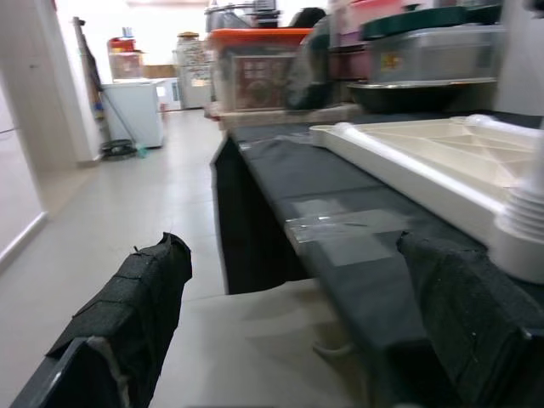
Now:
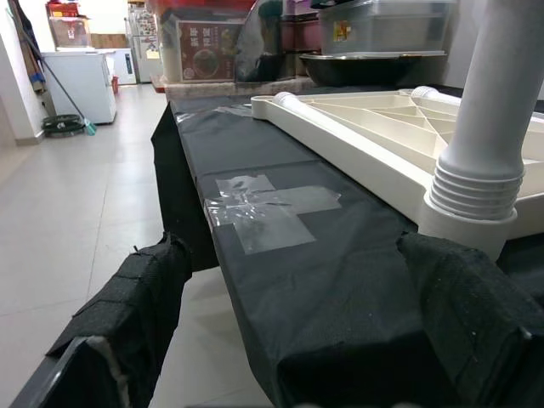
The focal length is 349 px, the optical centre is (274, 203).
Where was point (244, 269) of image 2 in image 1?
[338, 279]
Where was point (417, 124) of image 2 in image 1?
[477, 153]
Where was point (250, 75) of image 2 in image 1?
[299, 103]
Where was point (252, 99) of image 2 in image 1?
[311, 129]
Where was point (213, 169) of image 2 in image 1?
[288, 193]
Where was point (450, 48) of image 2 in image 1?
[500, 75]
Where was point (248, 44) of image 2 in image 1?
[298, 75]
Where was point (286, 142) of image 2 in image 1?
[348, 168]
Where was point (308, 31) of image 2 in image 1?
[354, 61]
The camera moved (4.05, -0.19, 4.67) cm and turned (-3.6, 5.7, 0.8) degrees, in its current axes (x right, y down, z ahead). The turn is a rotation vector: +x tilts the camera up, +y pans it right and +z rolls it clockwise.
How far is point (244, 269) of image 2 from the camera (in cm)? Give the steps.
Match in image 1: (338, 279)
Lens distortion: small
With the camera's turn undone = (338, 279) rotated by (3.6, -5.7, -0.8) degrees = (303, 255)
Shift in x = 303 - 244 = 59 px
Pixels from centre = 303 - 274 = 29 px
Depth = (focal length * move right - pixels from centre * move ahead) / shift = (349 * 4.05 - 29 * 4.67) / 59 = (1413.45 - 135.43) / 59 = 1278.02 / 59 = 21.7 cm
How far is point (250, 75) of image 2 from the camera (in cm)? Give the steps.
Match in image 1: (299, 103)
Lens distortion: small
With the camera's turn undone = (299, 103) rotated by (3.6, -5.7, -0.8) degrees = (263, 79)
Shift in x = 263 - 250 = 13 px
Pixels from centre = 263 - 274 = -11 px
Depth = (focal length * move right - pixels from centre * move ahead) / shift = (349 * 4.05 - (-11) * 4.67) / 13 = (1413.45 - (-51.37)) / 13 = 1464.82 / 13 = 112.7 cm
